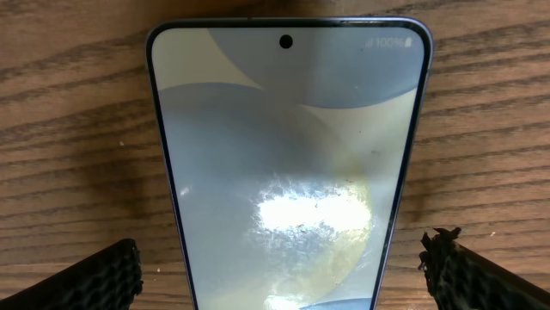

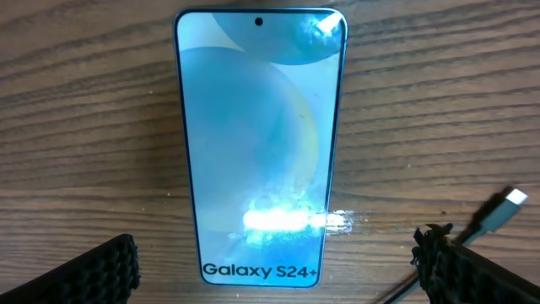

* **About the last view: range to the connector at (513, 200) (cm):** 15.0
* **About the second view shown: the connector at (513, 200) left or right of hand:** right
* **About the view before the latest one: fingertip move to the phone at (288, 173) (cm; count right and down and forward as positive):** (+0.5, -2.8, +0.6)
